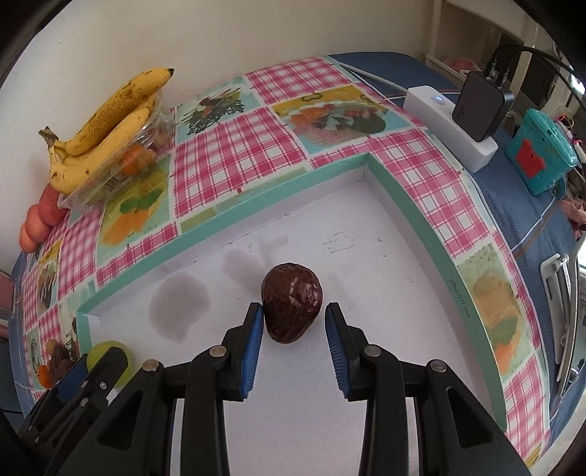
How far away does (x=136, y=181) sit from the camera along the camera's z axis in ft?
0.69

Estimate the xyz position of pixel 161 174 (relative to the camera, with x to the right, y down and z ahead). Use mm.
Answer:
(-142, -83, 204)

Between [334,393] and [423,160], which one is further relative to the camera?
[423,160]

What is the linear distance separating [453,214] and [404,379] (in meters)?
0.15

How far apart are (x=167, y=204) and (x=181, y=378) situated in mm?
166

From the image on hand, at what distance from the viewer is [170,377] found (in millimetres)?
63

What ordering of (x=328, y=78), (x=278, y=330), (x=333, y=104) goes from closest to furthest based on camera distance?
(x=278, y=330) < (x=333, y=104) < (x=328, y=78)

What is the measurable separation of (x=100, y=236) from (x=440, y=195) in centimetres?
34.7

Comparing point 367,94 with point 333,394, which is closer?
point 333,394

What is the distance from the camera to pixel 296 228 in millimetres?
156

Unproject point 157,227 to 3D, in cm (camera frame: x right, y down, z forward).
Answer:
(-11.9, -2.1, 17.4)

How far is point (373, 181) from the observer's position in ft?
0.48

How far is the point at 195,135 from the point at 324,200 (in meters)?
0.19

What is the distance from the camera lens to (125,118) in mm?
168

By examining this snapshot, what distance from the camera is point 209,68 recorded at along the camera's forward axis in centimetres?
24.3

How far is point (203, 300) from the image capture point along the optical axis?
0.15m

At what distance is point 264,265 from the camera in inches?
5.93
